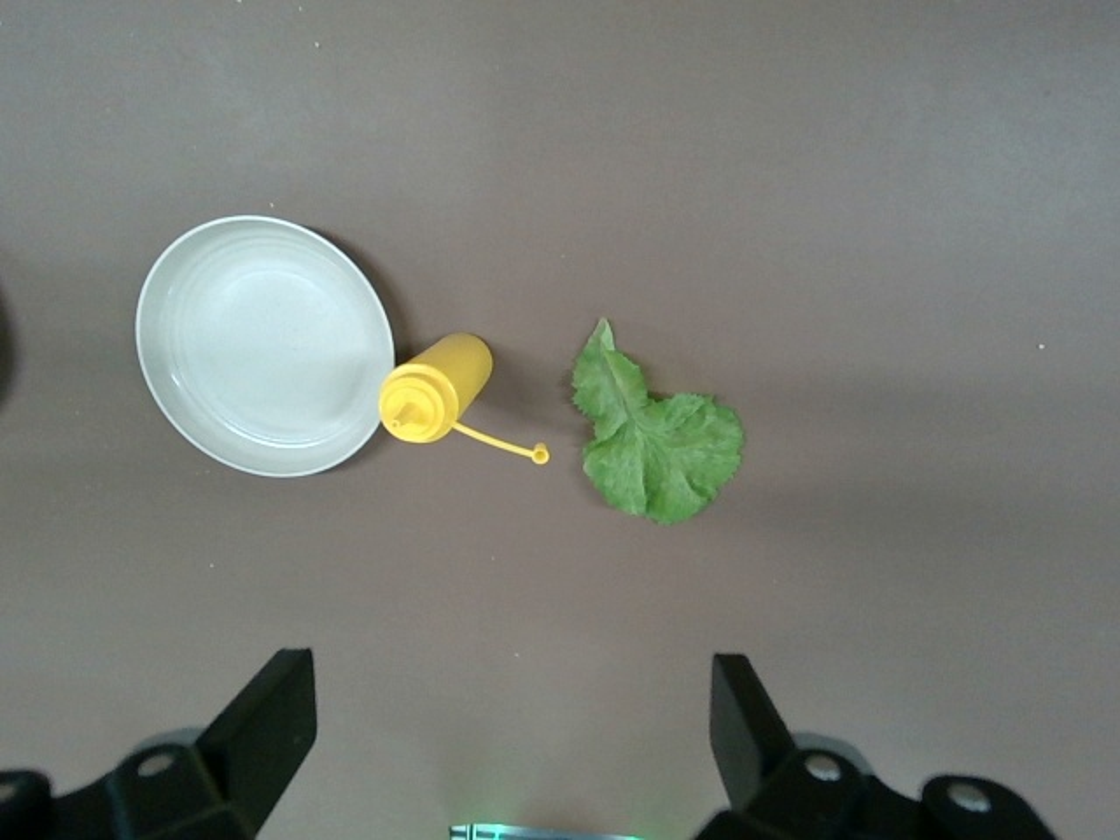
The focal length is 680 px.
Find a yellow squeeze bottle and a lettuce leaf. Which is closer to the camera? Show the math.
Yellow squeeze bottle: pixel (429, 392), depth: about 38.3 cm
Lettuce leaf: pixel (658, 459), depth: about 52.7 cm
Depths: 38.3 < 52.7
Closer to the camera: yellow squeeze bottle
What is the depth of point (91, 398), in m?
0.551
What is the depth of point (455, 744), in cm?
63.0
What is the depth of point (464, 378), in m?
0.429
